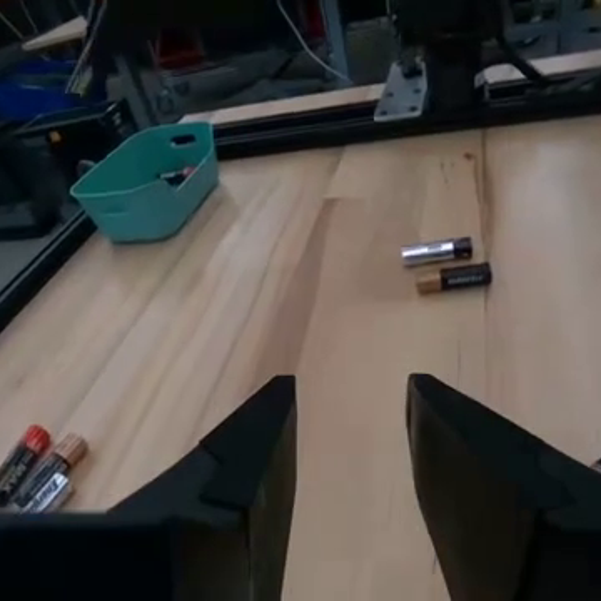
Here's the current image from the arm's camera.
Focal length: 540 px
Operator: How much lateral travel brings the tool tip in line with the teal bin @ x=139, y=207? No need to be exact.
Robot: Left by 15 cm.
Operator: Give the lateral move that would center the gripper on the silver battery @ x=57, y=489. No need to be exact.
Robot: Left by 14 cm.
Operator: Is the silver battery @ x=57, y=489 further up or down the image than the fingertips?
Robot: Down.
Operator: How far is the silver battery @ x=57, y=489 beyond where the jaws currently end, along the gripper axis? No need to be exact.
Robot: 14 cm.
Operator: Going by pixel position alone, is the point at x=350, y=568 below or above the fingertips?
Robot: Below.
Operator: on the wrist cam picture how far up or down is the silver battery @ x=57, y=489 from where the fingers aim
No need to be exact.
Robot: Down by 14 cm.
